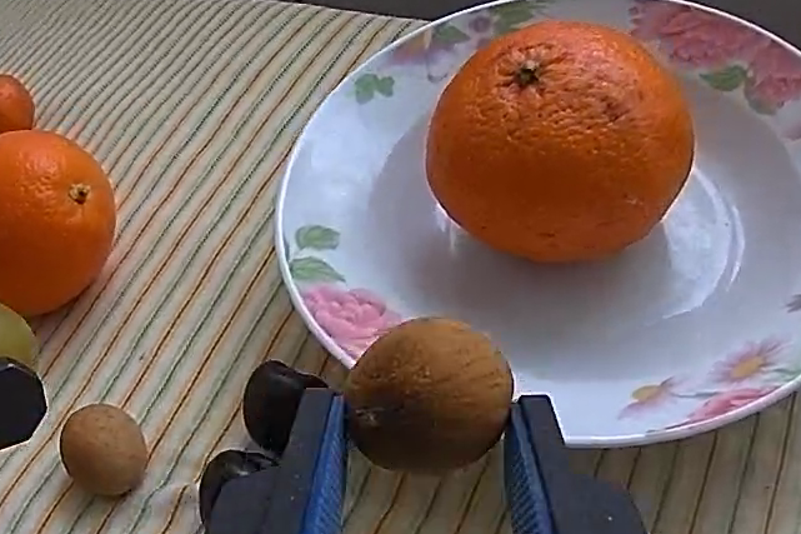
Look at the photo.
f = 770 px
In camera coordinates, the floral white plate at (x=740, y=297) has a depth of 7.8 inches.
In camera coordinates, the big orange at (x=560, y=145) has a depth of 7.3 inches.
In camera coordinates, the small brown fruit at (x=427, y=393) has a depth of 4.4 inches.
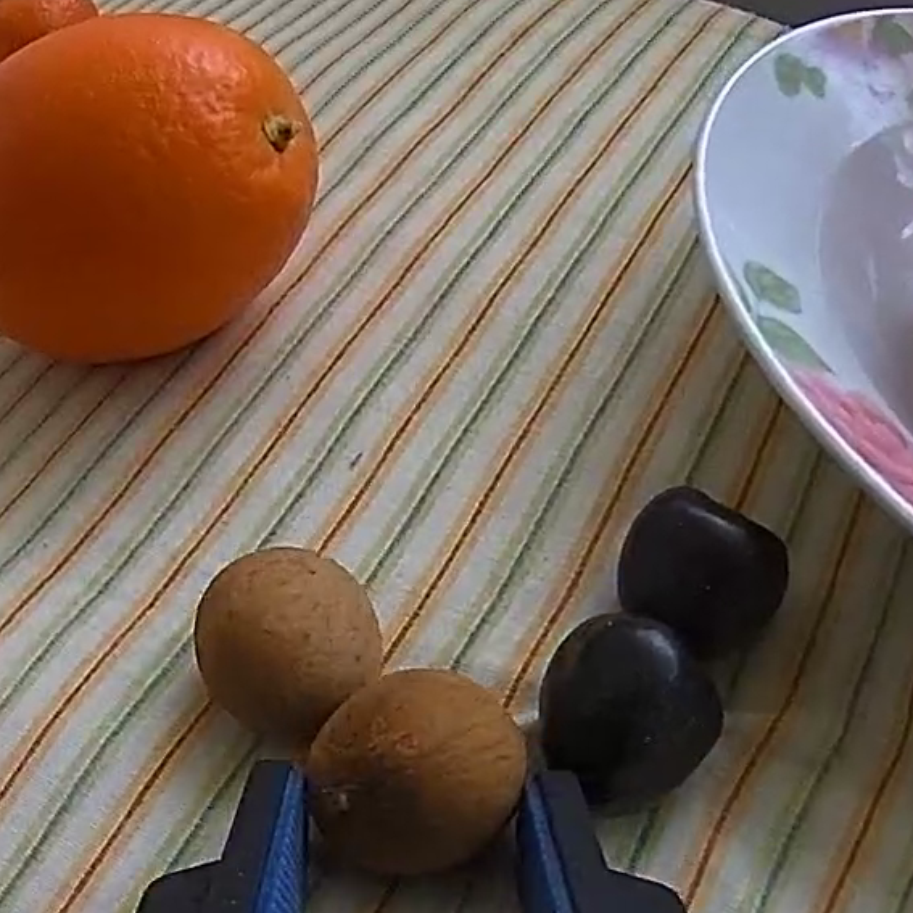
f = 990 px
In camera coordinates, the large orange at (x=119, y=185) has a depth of 5.7 inches.
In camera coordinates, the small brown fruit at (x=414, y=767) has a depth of 4.4 inches.
